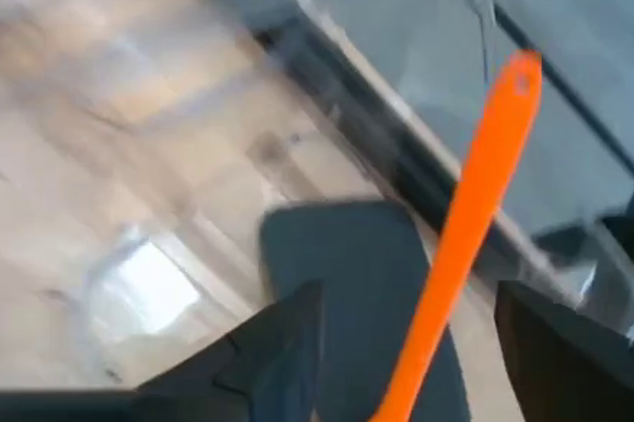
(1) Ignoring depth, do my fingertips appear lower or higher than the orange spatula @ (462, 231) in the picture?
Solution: lower
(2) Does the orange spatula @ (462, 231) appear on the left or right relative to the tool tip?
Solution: right
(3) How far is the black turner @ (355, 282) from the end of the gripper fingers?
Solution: 113 millimetres
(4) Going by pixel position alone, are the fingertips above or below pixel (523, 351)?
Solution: above
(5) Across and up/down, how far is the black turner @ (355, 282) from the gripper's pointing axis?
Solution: left: 17 millimetres; down: 50 millimetres
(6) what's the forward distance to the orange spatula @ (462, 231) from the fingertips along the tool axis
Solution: 60 millimetres
